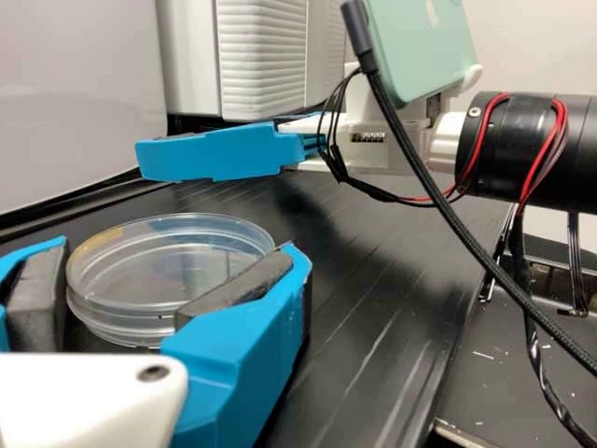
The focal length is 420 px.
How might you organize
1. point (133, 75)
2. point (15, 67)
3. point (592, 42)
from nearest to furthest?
point (15, 67) < point (133, 75) < point (592, 42)

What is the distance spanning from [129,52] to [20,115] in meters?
0.119

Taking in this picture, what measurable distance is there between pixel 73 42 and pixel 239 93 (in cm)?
17.2

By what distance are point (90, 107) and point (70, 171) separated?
5.5 cm

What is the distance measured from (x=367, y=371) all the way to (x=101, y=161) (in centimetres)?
30.9

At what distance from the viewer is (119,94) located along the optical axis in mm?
378

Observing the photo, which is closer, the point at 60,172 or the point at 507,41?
the point at 60,172

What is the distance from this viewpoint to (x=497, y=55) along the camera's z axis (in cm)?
84.4

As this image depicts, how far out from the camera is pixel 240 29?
0.429 m

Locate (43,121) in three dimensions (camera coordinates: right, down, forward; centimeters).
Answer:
(-18.8, -7.4, 31.5)

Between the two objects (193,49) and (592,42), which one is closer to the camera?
(193,49)

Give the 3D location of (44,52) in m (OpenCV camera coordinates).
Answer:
(-0.182, -0.122, 0.305)

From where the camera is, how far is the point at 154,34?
400 mm

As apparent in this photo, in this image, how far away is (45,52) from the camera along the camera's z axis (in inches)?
12.03

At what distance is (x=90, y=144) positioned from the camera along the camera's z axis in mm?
356

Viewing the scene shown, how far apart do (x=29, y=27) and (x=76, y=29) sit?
0.041 m

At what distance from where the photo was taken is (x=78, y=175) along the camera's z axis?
13.88 inches

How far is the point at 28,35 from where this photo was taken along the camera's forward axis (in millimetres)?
291

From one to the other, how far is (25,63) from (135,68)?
0.108 metres

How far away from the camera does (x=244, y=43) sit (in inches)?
17.09

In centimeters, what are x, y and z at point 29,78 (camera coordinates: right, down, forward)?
(-18.9, -10.1, 29.9)

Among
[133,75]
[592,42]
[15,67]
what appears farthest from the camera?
[592,42]

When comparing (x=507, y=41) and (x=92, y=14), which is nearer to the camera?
(x=92, y=14)
